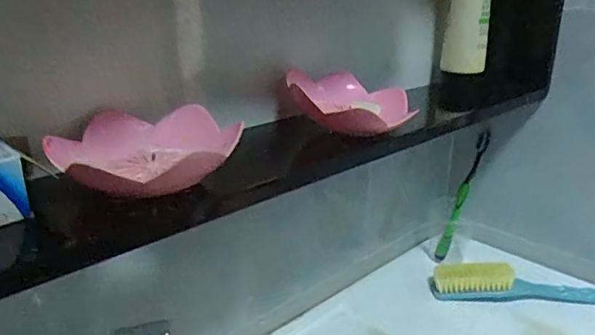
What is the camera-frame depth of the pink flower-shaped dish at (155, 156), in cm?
31.6
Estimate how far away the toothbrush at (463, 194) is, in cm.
68.9
